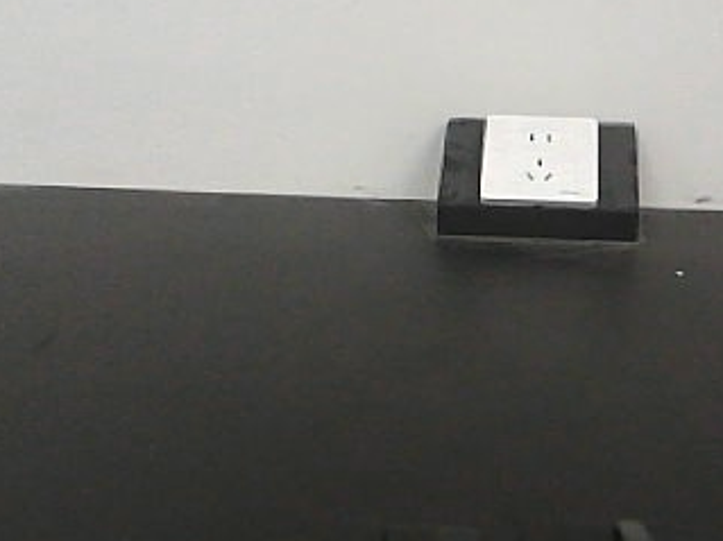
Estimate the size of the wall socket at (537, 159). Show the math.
True span ≈ 8.0 cm
Opposite edges: (483, 158), (597, 161)
Apparent span = √((597 − 483)² + (161 − 158)²) = 114 px
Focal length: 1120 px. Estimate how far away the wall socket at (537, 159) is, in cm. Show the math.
Distance = focal length × true span ÷ apparent span = 1120 × 8.0 ÷ 114 = 78.6 cm
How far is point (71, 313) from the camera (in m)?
0.61
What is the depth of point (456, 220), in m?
0.75
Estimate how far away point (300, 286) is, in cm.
65.5
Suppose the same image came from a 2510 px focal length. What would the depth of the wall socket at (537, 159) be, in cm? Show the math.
Distance = focal length × true span ÷ apparent span = 2510 × 8.0 ÷ 114 = 176.1 cm
